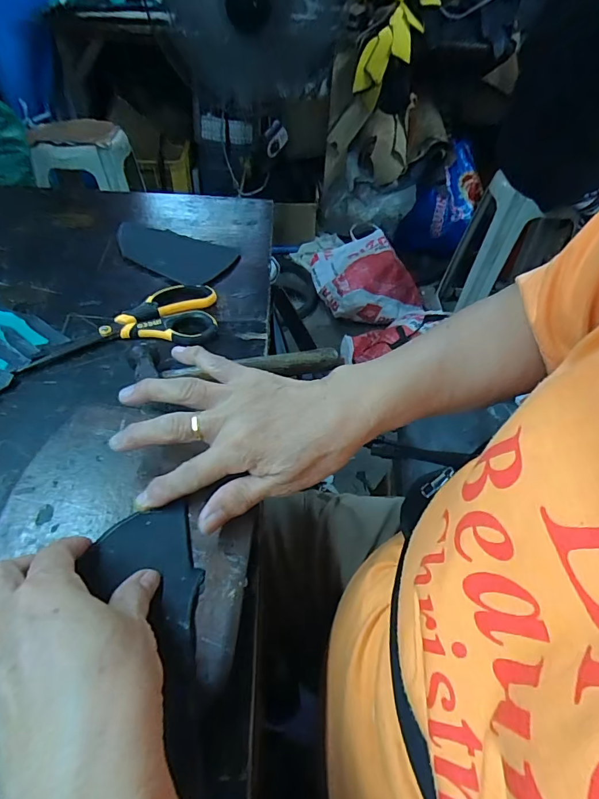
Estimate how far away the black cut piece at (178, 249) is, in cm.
54.9
